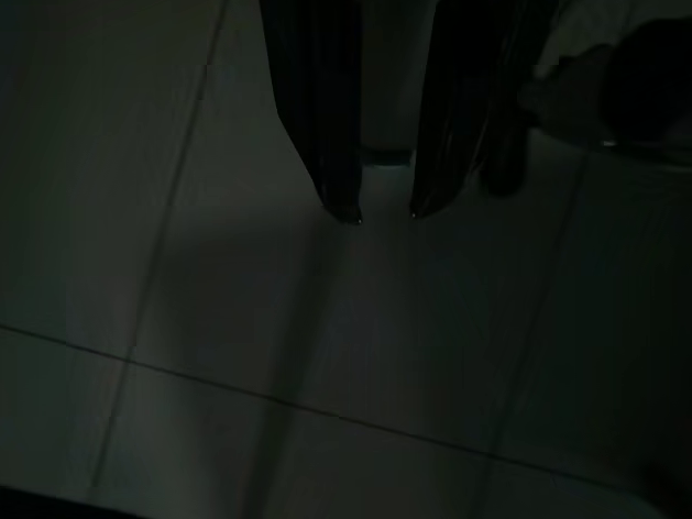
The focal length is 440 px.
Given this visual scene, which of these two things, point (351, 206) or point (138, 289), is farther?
point (138, 289)

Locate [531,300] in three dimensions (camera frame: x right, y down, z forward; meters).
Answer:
(0.302, 0.067, 0.704)

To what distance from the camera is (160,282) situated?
690 mm

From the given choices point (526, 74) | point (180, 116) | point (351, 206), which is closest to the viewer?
point (526, 74)

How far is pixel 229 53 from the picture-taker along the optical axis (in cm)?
65.6

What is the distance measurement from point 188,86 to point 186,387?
474 millimetres

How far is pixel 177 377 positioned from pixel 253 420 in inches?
5.60

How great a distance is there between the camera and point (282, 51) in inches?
2.75

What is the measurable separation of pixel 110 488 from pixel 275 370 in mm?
347

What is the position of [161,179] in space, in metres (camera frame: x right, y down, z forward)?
(-0.286, -0.123, 0.675)

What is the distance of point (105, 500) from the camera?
720 millimetres

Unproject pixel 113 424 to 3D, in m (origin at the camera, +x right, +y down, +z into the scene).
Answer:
(-0.382, 0.272, 0.708)

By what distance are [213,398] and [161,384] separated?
3.48 inches

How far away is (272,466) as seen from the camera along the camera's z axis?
0.72 metres

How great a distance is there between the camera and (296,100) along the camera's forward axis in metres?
0.07

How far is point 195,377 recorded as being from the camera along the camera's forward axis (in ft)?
2.32

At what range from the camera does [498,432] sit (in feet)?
2.40

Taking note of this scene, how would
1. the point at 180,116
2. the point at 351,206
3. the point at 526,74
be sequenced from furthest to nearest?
1. the point at 180,116
2. the point at 351,206
3. the point at 526,74

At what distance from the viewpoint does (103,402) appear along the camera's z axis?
703mm

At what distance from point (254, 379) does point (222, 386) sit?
0.05 m

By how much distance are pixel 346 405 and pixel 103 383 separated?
0.40 meters

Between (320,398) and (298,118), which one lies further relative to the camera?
(320,398)
